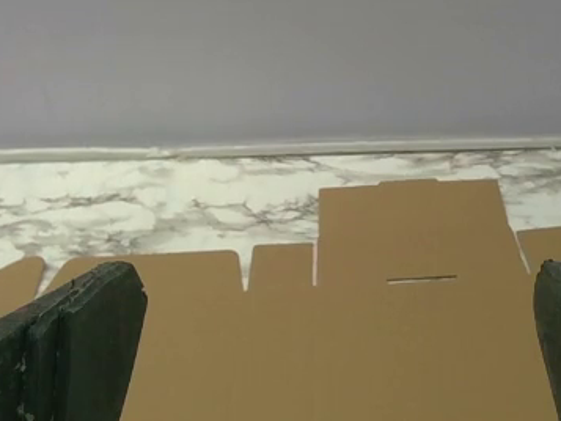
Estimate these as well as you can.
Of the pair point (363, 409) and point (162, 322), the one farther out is point (162, 322).
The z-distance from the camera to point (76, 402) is 12.0 centimetres.
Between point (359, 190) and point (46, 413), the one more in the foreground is point (46, 413).
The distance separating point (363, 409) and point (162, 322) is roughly 18.5 centimetres.
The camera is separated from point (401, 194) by 67.8 centimetres.
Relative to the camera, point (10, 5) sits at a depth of 73.3 centimetres.
